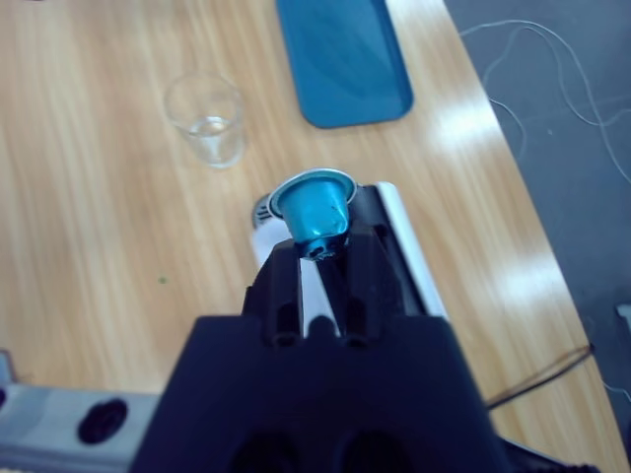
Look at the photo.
- Am I right that the blue capsule @ (313,209) is closer to the camera than the point at (212,93), or not? True or false?
- True
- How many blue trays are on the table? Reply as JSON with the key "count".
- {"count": 1}
- How far off is the point at (593,72) from whoever took this picture?
- About 1562 millimetres.
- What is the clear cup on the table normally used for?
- It is normally used for drinking.
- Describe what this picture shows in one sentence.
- A black robotic gripper holds a shiny blue capsule above a light wooden table, with a clear glass and a blue tray nearby.
